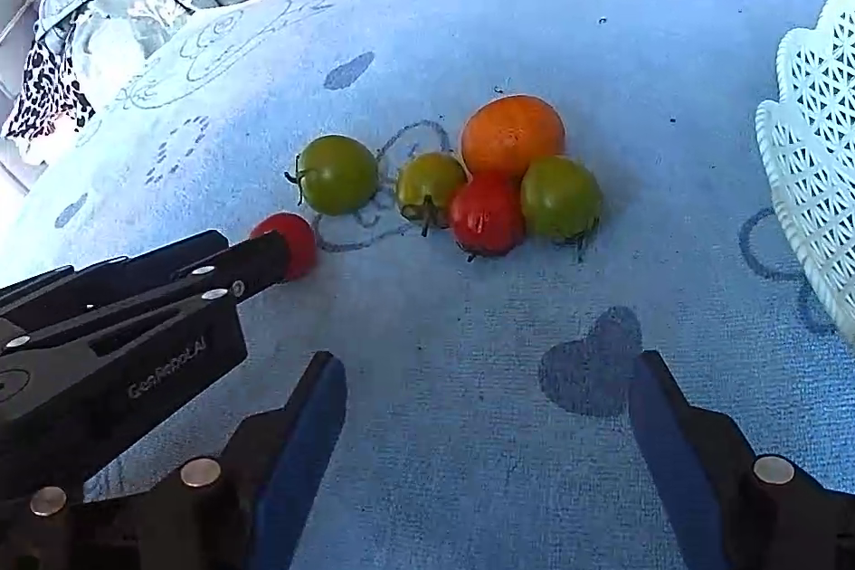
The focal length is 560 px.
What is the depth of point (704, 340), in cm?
15.5
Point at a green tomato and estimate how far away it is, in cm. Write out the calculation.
Position in the image: (335, 178)
Opposite edges: (306, 146), (364, 203)
Size in pixels = sqrt((364 - 306)^2 + (203 - 146)^2) = 81 px
Physical size ≈ 3.5 cm
Distance from the camera = focal length * physical size / size in pixels = 560 * 3.5 / 81 = 24.2 cm
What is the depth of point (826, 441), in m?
0.120
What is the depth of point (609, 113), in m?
0.238
